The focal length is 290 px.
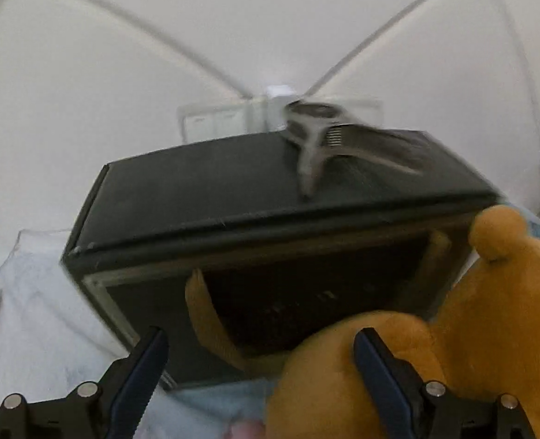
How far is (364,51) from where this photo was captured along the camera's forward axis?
0.29m

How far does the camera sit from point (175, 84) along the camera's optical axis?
0.957 ft

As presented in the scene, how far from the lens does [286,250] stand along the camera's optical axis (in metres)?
0.13

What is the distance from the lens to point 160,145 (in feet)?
1.09

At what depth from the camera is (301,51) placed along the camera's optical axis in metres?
0.29

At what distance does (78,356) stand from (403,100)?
0.51 meters

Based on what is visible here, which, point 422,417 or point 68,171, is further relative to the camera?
point 68,171

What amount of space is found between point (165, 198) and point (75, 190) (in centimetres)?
30.3

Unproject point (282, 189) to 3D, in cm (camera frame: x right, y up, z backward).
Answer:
(0.6, 1.5, -14.1)

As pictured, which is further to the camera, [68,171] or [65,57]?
[68,171]

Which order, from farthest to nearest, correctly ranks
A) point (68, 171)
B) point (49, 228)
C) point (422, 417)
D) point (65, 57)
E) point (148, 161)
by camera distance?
point (49, 228), point (68, 171), point (65, 57), point (148, 161), point (422, 417)

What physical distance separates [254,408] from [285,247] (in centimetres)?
16.8

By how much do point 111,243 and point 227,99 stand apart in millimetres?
250

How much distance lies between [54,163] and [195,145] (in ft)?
0.90

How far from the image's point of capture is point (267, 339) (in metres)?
0.18

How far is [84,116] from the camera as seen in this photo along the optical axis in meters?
0.29

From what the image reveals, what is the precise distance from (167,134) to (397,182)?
0.906ft

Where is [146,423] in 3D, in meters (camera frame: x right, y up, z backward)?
(-0.109, -0.178, -0.188)

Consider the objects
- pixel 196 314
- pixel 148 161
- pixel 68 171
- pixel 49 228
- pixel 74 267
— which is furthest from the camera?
pixel 49 228

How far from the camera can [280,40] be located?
0.918 feet

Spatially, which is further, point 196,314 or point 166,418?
point 166,418

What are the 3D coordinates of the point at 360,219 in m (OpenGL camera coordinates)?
(0.044, 0.001, -0.133)

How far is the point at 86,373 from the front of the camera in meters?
0.22
